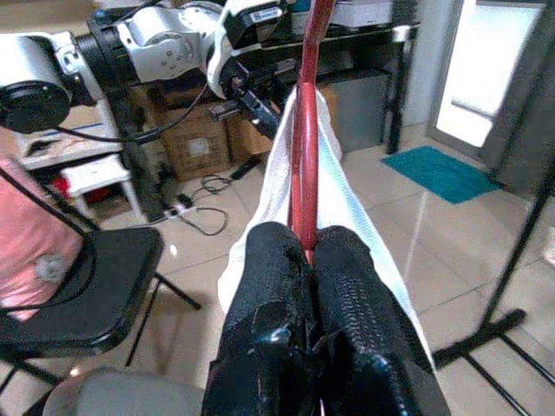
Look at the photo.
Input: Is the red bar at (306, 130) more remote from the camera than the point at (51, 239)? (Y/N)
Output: N.
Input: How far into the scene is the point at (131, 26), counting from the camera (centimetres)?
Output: Approximately 34.3 cm.
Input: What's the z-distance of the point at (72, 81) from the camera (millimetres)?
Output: Approximately 338 mm.
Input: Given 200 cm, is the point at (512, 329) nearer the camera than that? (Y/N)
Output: Y.
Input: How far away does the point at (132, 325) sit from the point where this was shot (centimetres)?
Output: Approximately 80.9 cm.
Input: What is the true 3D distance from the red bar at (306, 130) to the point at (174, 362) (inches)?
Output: Approximately 42.0 in.
